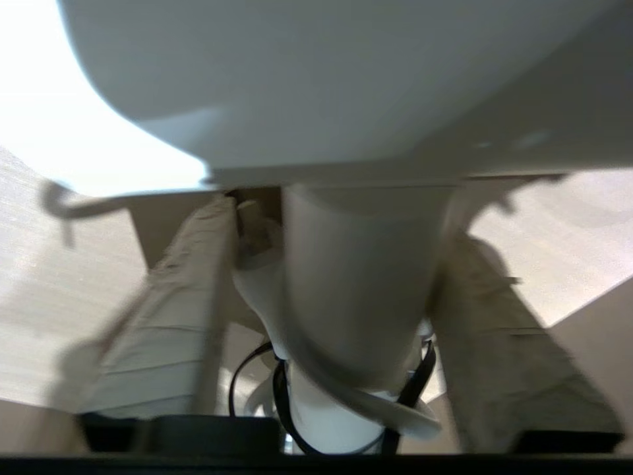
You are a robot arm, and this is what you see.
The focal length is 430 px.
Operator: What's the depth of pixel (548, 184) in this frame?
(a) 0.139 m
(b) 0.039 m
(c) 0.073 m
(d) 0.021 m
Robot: a
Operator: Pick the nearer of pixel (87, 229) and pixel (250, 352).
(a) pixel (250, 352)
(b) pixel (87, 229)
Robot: b
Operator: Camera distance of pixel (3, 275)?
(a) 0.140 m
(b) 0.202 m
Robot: a
